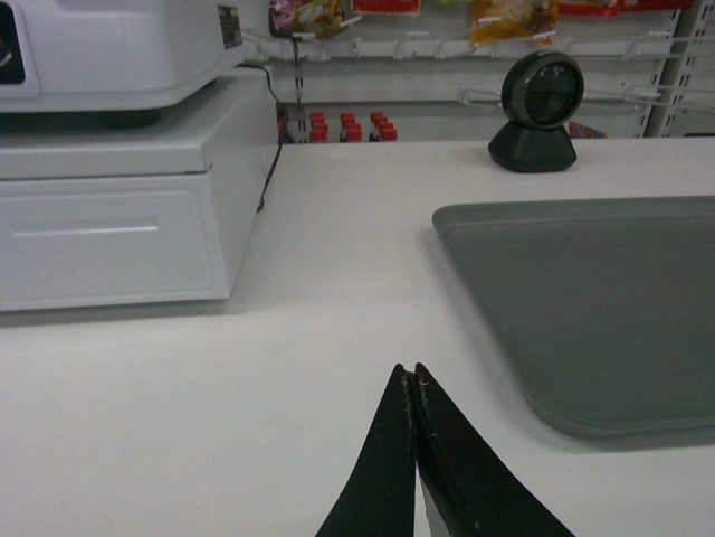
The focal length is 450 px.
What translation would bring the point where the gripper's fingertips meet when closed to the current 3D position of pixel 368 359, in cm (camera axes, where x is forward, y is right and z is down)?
(16.4, -0.7, 2.6)

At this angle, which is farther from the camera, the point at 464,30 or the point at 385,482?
the point at 464,30

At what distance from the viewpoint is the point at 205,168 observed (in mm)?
244

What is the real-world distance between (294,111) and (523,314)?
3.373 ft

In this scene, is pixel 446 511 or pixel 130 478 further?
pixel 130 478

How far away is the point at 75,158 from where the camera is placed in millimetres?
233

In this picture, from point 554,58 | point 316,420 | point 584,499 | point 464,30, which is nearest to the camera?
point 584,499

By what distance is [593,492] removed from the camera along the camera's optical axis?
188 millimetres

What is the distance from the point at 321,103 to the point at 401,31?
26.1 cm

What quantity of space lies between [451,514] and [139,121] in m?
0.28

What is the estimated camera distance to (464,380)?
0.25 meters

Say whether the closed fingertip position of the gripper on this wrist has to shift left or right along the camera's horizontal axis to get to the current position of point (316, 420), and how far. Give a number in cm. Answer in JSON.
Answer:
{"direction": "left", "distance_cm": 3.3}

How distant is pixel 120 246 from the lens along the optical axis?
261 mm

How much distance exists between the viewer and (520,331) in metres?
0.28

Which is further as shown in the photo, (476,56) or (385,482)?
(476,56)

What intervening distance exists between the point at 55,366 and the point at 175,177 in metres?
0.13

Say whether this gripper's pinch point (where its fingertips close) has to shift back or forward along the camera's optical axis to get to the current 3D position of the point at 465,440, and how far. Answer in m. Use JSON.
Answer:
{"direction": "back", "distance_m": 0.026}

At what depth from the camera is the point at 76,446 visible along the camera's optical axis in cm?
21.0

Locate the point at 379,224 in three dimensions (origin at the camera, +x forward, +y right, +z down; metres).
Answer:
(0.438, 0.014, -0.051)

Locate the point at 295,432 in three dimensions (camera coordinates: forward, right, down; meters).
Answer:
(0.218, -0.034, 0.075)

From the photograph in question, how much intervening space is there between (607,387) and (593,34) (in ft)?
3.87

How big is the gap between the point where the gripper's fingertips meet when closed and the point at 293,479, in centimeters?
12.3

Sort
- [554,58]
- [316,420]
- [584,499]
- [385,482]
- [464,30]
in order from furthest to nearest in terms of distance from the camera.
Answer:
[464,30], [554,58], [316,420], [584,499], [385,482]

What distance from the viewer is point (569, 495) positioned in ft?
0.62

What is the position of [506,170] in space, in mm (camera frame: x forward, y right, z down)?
(591, 186, -140)

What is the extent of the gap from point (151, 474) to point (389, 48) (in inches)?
43.89

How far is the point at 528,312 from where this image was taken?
0.982 ft
